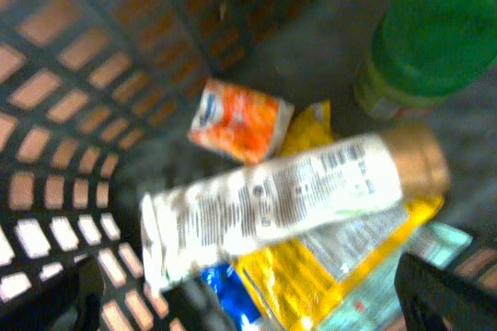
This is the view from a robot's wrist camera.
Q: which way to slide the pale green packet seen at (367, 309) so it lines up with the gripper, left or right in the photo?
A: left
Q: In the wrist camera image, does the pale green packet seen at (367, 309) need to be moved right or left to be at the orange packet seen at (243, 118)?
A: left
Q: To be placed on the pale green packet seen at (367, 309), does the orange packet seen at (243, 118) have to go down or up in the frame?
A: down
Q: Tell me the move, in the camera's own directions (left/right, up/down, forward/back), that brings the pale green packet seen at (367, 309) to where the yellow packet seen at (300, 275) is. Measure in centimeters.
A: 4.4 centimeters left / 2.0 centimeters up / 0.9 centimeters forward
